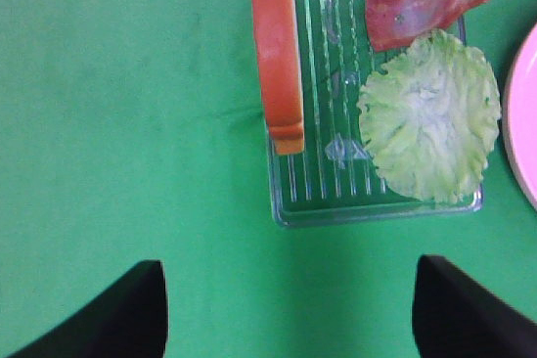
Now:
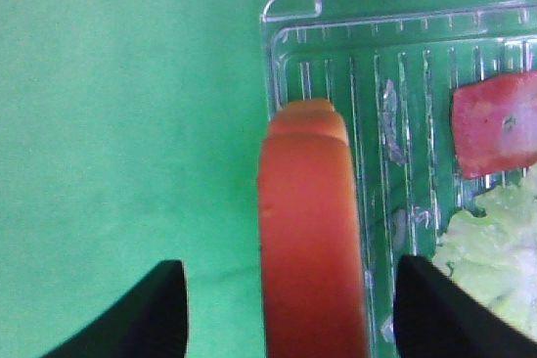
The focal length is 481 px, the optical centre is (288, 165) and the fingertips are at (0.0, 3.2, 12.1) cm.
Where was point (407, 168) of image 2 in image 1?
[339, 47]
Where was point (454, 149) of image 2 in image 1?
[367, 34]
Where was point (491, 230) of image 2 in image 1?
[392, 83]
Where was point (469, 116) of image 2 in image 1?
[374, 12]
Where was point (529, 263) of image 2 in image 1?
[416, 101]
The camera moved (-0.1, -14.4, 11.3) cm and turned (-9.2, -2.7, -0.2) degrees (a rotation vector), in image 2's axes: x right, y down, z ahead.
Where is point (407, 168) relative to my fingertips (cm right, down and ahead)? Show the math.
Same point in image 1: (339, 47)
Lens distortion: small
With the camera's turn undone = (339, 47) rotated by (9.2, 2.7, 0.2) degrees = (366, -40)
Shift in y = -40 - 168 = -208 px
Pixels from centre = -40 - 165 = -205 px
Depth = (focal length × move down - pixels from centre × move ahead) / shift = (481 × (-14.4) - (-205) × 11.3) / (-208) = (-6926.4 - (-2316.5)) / (-208) = -4609.9 / (-208) = 22.2 cm
Right of the camera = (x - centre x) × depth / focal length = (407 - 288) × 22.2 / 481 = 5.5 cm
Down from the camera = (y - centre y) × depth / focal length = (168 - 165) × 22.2 / 481 = 0.1 cm
From the fingertips = (right, down, depth) - fingertips = (5.5, 0.1, 22.2) - (0.0, 3.2, 12.1) = (5.5, -3.1, 10.1) cm
Is that point where the fingertips would close? no
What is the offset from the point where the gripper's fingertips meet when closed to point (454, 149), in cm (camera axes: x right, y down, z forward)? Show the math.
Same point in image 1: (367, 34)
Lens distortion: small
With the camera's turn undone = (367, 34) rotated by (9.2, 2.7, 0.2) degrees = (397, -55)
Shift in y = -55 - 149 = -204 px
Pixels from centre = -55 - 165 = -220 px
Depth = (focal length × move down - pixels from centre × move ahead) / shift = (481 × (-14.4) - (-220) × 11.3) / (-204) = (-6926.4 - (-2486)) / (-204) = -4440.4 / (-204) = 21.8 cm
Right of the camera = (x - centre x) × depth / focal length = (454 - 288) × 21.8 / 481 = 7.5 cm
Down from the camera = (y - centre y) × depth / focal length = (149 - 165) × 21.8 / 481 = -0.7 cm
From the fingertips = (right, down, depth) - fingertips = (7.5, -0.7, 21.8) - (0.0, 3.2, 12.1) = (7.5, -3.9, 9.7) cm
Is that point where the fingertips would close? no
